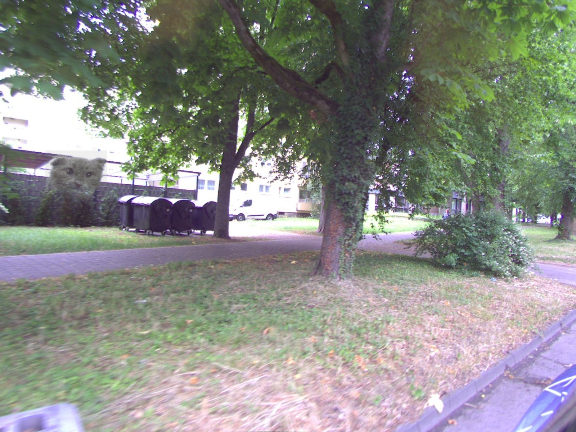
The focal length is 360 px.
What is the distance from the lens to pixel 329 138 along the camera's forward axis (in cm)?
552

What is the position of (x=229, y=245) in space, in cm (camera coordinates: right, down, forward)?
(-186, 90, 1126)

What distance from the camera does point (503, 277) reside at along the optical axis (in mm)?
8074

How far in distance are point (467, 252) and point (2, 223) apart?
51.4 feet

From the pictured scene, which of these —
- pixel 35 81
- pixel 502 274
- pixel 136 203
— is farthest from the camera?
pixel 136 203

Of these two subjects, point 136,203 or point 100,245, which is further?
point 136,203

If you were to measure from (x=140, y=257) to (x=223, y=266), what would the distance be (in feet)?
7.42

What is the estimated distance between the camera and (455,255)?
8.66 metres

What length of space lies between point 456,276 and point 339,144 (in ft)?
13.6

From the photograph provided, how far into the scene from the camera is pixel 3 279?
5.24 meters

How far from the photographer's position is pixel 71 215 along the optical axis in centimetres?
1431

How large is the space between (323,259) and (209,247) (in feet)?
18.3

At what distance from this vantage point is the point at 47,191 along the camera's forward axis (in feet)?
46.2

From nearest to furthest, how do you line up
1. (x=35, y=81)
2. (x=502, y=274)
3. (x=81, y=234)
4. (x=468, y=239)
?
(x=35, y=81) < (x=502, y=274) < (x=468, y=239) < (x=81, y=234)

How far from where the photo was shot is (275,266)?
772 centimetres

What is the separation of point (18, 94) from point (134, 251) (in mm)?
6718

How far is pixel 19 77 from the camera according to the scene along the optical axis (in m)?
2.45

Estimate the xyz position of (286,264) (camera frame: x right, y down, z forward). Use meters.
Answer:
(-0.04, 1.05, 8.14)

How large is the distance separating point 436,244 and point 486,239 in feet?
3.83

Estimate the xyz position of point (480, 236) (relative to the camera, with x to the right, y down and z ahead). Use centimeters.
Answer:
(466, 49, 894)

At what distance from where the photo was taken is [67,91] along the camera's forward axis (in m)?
2.79

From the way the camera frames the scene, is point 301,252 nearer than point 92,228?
Yes

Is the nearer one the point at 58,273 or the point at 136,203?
the point at 58,273
